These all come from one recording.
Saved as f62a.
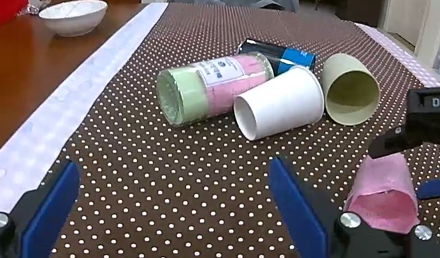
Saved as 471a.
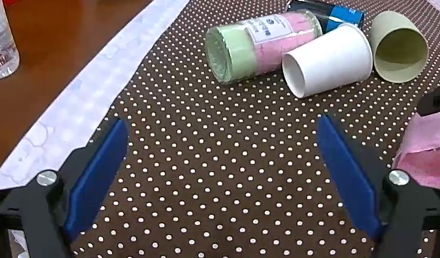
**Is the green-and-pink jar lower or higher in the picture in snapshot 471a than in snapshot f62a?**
higher

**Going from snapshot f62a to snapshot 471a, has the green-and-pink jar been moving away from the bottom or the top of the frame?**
the bottom

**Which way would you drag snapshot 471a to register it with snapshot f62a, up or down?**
down

